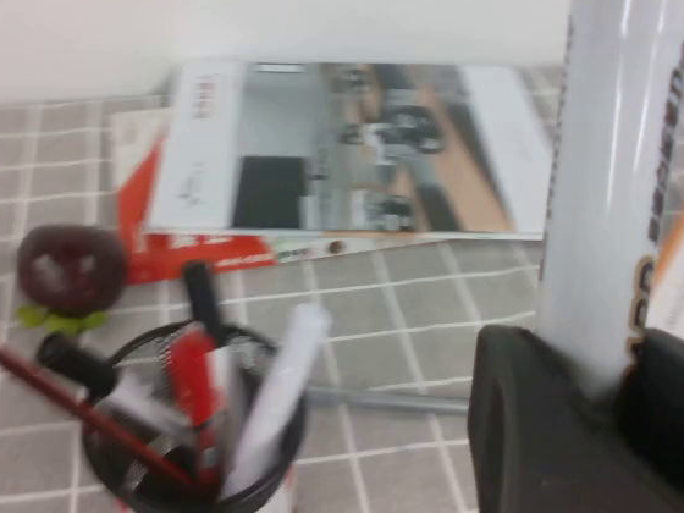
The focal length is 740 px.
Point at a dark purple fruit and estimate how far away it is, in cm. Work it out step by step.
Pixel: (71, 265)
Endpoints: (17, 271), (126, 271)
Size in the image = 126 - 17 = 109 px
True size: about 6.1 cm
Depth = focal length * true size / size in the image = 740 * 6.1 / 109 = 41.4 cm
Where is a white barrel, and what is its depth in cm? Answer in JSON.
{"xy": [624, 70], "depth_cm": 9.8}
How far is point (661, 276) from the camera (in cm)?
47.2
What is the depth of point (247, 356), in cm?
32.0
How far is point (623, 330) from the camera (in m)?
0.110
